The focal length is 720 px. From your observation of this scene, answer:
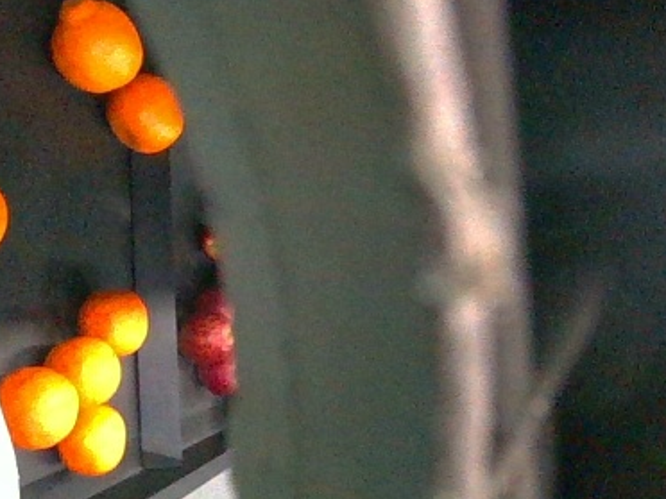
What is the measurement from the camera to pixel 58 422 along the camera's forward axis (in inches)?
22.81

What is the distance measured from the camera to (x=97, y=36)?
0.586m

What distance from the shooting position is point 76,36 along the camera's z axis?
58.2 centimetres

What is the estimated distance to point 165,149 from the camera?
2.362 ft

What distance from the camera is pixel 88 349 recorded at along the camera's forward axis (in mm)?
624

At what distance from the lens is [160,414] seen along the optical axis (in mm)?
745

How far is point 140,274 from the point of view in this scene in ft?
2.408

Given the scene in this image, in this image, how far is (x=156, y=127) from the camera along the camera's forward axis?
0.682 metres

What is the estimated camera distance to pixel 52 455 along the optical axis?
63.0 centimetres
